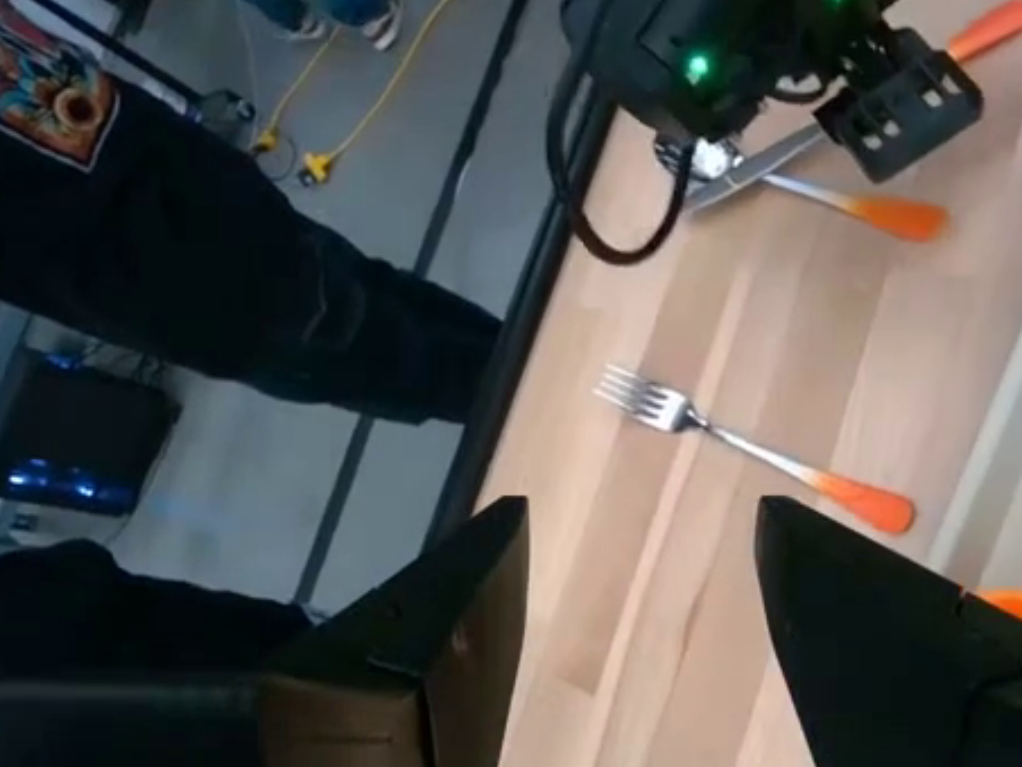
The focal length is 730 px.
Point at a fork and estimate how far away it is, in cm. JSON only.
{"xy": [641, 397], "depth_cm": 49.1}
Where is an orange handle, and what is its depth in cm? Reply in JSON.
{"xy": [880, 507], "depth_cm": 38.5}
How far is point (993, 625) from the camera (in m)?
0.067
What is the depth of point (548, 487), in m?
0.522
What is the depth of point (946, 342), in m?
0.392
